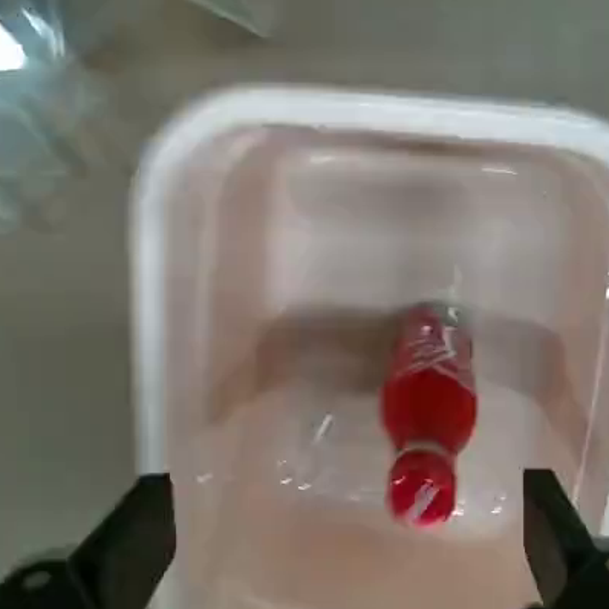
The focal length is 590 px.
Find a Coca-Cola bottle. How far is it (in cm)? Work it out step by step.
Pixel: (432, 395)
Endpoints: (380, 415), (476, 415)
Size in the image = 476 - 380 = 96 px
Physical size ~ 4.8 cm
Depth = focal length * physical size / size in the image = 590 * 4.8 / 96 = 29.5 cm
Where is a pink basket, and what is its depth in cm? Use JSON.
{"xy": [400, 107], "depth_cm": 24.0}
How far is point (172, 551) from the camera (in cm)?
13.9
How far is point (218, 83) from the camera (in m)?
0.389
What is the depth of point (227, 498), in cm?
37.1
